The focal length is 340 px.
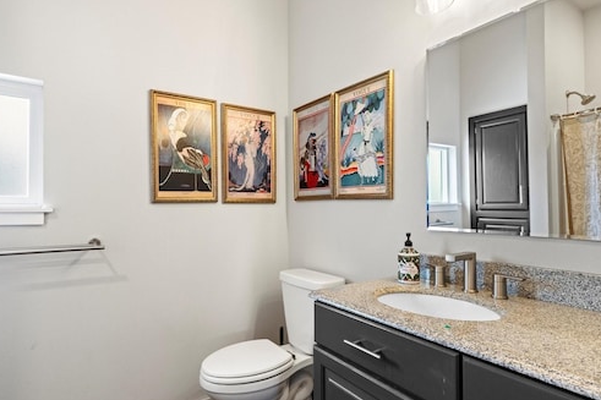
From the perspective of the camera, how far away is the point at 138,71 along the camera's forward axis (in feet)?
5.81

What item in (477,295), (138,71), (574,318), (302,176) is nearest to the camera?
(574,318)

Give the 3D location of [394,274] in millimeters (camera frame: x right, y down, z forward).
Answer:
(434, 352, 1604)

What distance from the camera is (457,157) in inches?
55.3

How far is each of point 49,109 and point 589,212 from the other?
211cm

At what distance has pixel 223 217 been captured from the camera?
2038mm

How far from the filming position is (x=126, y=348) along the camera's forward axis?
1.66 meters

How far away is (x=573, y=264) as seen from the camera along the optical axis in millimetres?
1101

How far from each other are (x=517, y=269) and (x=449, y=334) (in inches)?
20.9

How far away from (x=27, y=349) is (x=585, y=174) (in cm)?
223

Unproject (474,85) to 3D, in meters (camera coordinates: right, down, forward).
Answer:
(0.66, -0.44, 1.38)

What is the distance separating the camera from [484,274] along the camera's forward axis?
4.18 feet

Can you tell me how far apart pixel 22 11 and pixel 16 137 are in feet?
1.81

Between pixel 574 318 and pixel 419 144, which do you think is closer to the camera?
pixel 574 318

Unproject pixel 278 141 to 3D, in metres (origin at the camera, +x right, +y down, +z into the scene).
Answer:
(-0.16, -0.39, 2.30)

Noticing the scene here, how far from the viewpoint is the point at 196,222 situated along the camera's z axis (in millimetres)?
1934

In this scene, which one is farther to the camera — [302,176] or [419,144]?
[302,176]

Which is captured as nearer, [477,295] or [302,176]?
[477,295]

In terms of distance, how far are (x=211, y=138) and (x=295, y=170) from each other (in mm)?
572

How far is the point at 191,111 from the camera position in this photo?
6.34ft

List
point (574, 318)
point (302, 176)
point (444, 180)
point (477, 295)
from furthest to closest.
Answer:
point (302, 176), point (444, 180), point (477, 295), point (574, 318)

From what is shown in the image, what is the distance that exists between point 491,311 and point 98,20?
2097 millimetres

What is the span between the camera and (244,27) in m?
2.17
